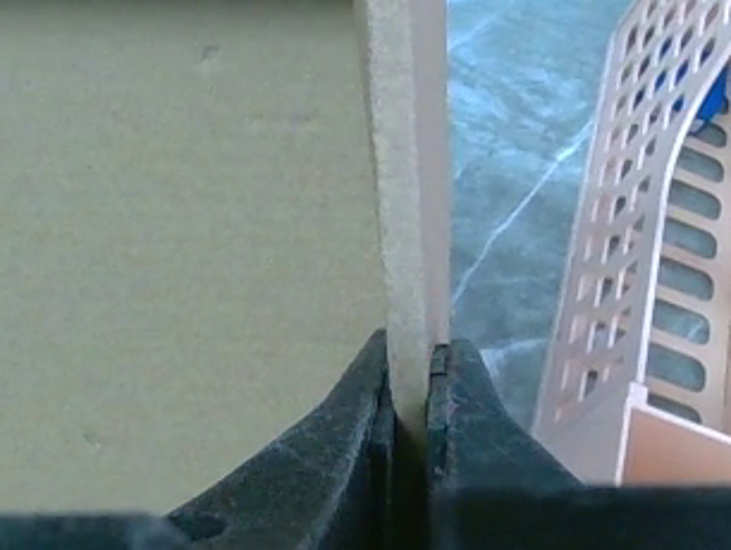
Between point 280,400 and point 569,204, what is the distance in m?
0.276

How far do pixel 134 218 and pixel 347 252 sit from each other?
0.042 m

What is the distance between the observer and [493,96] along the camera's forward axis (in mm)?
450

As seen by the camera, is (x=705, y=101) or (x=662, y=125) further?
(x=705, y=101)

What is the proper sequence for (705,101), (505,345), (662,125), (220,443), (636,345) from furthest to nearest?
(705,101), (505,345), (662,125), (636,345), (220,443)

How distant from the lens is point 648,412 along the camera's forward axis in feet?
0.931

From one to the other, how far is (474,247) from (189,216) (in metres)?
0.233

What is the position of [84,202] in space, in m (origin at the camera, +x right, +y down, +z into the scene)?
(-0.055, -0.014, 0.190)

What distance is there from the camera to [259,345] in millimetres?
184

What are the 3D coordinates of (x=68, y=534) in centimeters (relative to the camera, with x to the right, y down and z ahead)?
(-1.1, 0.9, 3.5)

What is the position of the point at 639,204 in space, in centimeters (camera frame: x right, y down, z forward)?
(10.5, -2.7, 35.0)

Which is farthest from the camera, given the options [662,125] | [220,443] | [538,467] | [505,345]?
[505,345]

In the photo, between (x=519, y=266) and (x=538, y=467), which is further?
(x=519, y=266)

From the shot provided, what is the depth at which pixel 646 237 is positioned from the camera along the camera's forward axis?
12.94 inches

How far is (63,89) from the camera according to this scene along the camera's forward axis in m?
0.194

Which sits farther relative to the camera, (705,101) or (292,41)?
(705,101)

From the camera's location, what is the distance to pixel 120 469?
0.610 feet

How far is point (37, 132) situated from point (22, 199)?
0.014m

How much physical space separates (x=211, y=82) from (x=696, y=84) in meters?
0.214

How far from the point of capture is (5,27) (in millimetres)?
196

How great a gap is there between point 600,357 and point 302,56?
18.7 centimetres

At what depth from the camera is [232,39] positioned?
192mm

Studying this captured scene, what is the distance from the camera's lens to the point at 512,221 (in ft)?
1.371
